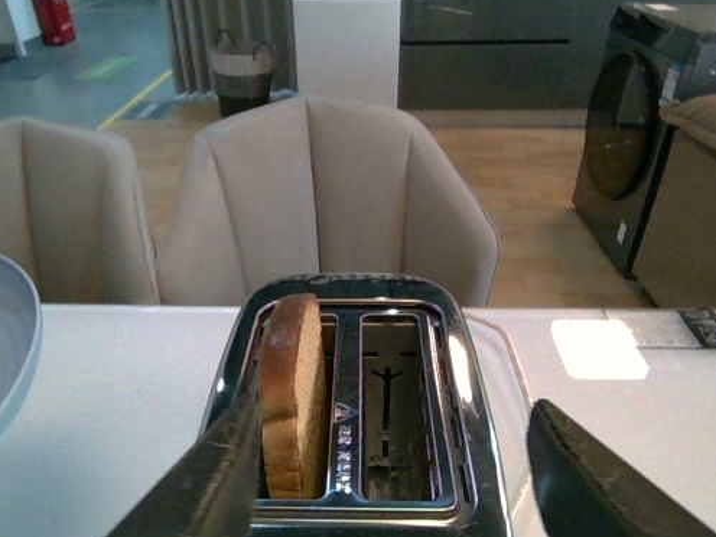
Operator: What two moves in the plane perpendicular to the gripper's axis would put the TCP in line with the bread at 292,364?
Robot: 0.033 m to the left, 0.097 m down.
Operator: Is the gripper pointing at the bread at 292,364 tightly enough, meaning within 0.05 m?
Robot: Nope.
